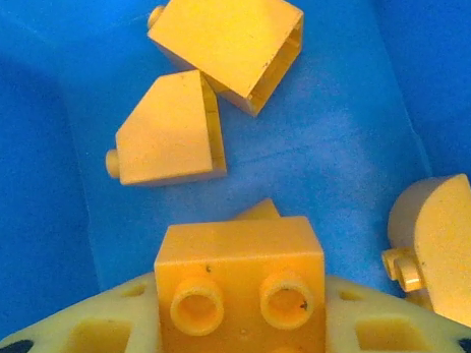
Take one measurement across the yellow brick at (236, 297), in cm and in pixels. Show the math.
Actual size ≈ 3.0 cm
Opposite edges: (158, 297), (325, 297)
Apparent size = 325 - 158 = 167 px
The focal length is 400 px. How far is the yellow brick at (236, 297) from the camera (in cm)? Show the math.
Distance = focal length * actual size / apparent size = 400 * 3.0 / 167 = 7.2 cm
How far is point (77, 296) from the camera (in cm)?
13.6
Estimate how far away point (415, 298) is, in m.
0.12
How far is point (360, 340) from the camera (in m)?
0.07
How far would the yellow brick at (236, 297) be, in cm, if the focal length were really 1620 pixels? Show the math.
Distance = focal length * actual size / apparent size = 1620 * 3.0 / 167 = 29.1 cm
